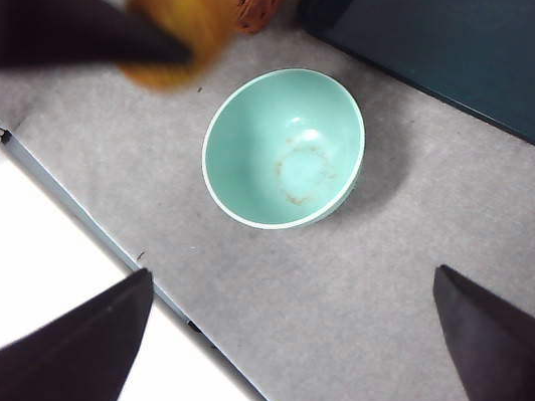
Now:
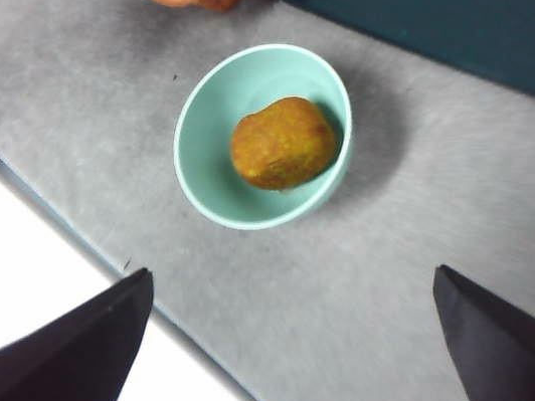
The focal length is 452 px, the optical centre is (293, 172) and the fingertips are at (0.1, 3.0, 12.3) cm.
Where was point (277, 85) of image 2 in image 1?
[297, 106]
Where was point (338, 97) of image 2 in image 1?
[353, 121]
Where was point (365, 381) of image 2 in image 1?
[352, 374]
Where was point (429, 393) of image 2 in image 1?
[407, 385]
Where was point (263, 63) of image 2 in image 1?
[288, 85]
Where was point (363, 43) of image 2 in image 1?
[374, 76]
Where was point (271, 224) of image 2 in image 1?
[284, 227]
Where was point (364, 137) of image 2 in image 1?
[369, 160]
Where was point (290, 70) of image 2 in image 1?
[310, 93]
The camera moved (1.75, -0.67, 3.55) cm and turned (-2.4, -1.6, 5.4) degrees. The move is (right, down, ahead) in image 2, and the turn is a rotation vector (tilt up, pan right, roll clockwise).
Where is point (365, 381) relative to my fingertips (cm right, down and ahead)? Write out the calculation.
In image 1: (352, 374)
Lens distortion: small
Without the rotation = (352, 374) rotated by (2.4, 1.6, -5.4) degrees = (381, 346)
Parallax in y = 346 - 381 = -35 px
Pixels from centre = 346 - 172 = 174 px
Depth = (focal length × move down - pixels from centre × move ahead) / parallax = (452 × (-0.67) - 174 × 3.55) / (-35) = (-302.84 - 617.7) / (-35) = -920.54 / (-35) = 26.3 cm
Right of the camera = (x - centre x) × depth / focal length = (365 - 293) × 26.3 / 452 = 4.2 cm
Down from the camera = (y - centre y) × depth / focal length = (381 - 172) × 26.3 / 452 = 12.2 cm
From the fingertips = (right, down, depth) - fingertips = (4.2, 12.2, 26.3) - (0.1, 3.0, 12.3) = (4.1, 9.2, 14.0) cm
Between the fingers? no
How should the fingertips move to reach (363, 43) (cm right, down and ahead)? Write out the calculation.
In image 1: (374, 76)
Lens distortion: small
Without the rotation = (374, 76) rotated by (2.4, 1.6, -5.4) degrees = (378, 48)
Parallax in x = 378 - 363 = 15 px
Pixels from centre = 378 - 293 = 85 px
Depth = (focal length × move right - pixels from centre × move ahead) / parallax = (452 × 1.75 - 85 × 3.55) / 15 = (791 - 301.75) / 15 = 489.25 / 15 = 32.6 cm
Right of the camera = (x - centre x) × depth / focal length = (363 - 293) × 32.6 / 452 = 5.0 cm
Down from the camera = (y - centre y) × depth / focal length = (43 - 172) × 32.6 / 452 = -9.3 cm
From the fingertips = (right, down, depth) - fingertips = (5.0, -9.3, 32.6) - (0.1, 3.0, 12.3) = (4.9, -12.3, 20.3) cm
Between the fingers? no
